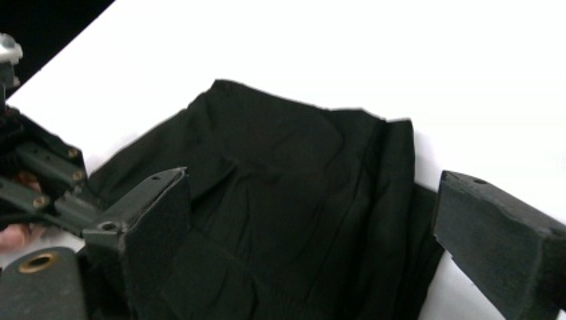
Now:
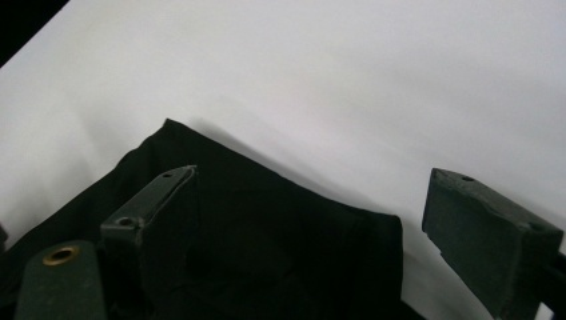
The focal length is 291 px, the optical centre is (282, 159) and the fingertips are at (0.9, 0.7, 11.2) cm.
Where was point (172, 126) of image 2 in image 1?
[222, 83]
